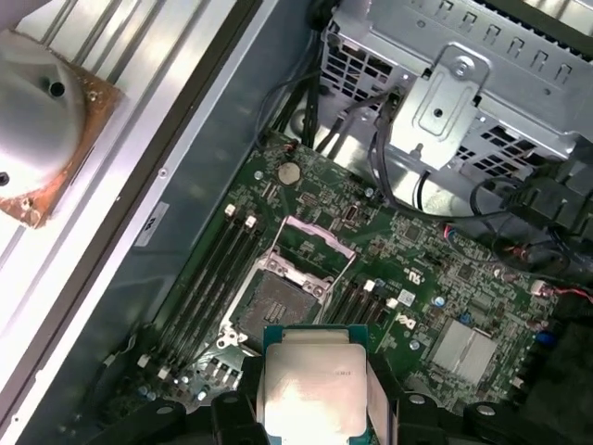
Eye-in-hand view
distance camera to the cpu cover at pixel (301,225):
32.8 centimetres.
distance camera to pixel (310,278):
31.6 centimetres.
distance camera to pixel (510,247):
32.6 centimetres.
